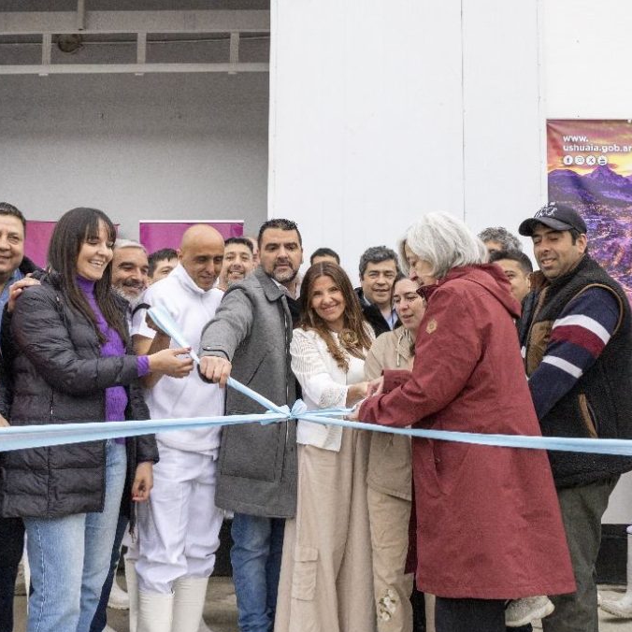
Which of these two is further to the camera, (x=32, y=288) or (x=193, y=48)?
(x=193, y=48)

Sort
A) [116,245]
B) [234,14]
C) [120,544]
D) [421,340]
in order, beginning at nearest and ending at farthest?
[421,340]
[120,544]
[116,245]
[234,14]

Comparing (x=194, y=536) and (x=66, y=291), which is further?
(x=194, y=536)

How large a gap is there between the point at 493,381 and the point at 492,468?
28 cm

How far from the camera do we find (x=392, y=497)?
12.5 feet

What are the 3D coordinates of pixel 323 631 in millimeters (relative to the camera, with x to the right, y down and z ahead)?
(34, 1348, 3825)

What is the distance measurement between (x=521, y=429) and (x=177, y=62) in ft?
22.0

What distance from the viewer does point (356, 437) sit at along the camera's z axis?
3.95 m

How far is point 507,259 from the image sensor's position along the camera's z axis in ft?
14.5

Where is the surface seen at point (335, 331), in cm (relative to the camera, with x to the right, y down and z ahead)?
(9, 7, 411)

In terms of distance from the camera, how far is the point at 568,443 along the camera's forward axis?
9.26ft

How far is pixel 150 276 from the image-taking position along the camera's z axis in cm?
587

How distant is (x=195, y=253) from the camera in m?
3.97

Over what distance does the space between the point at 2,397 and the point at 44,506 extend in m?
0.47

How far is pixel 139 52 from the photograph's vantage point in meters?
8.07

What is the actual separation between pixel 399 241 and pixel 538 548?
125 centimetres

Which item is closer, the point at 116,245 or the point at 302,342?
the point at 302,342

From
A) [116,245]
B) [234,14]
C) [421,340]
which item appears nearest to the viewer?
[421,340]

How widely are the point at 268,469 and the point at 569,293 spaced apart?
149 centimetres

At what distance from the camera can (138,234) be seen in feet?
27.9

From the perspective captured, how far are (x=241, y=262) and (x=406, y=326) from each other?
5.57ft

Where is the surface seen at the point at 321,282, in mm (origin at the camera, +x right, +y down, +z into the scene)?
(23, -149, 4016)

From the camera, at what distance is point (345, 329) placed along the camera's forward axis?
4.13 meters
